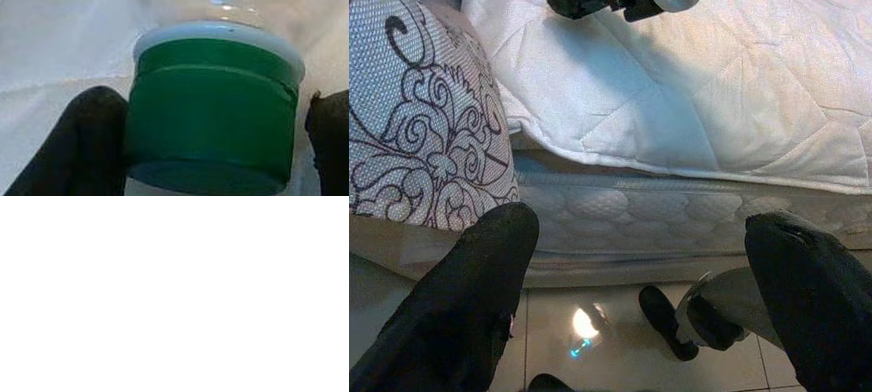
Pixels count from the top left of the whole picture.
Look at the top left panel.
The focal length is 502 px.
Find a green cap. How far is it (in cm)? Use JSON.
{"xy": [214, 123], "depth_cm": 7.9}
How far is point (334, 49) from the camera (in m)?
0.106
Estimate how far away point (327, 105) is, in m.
0.092
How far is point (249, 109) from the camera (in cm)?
8.2
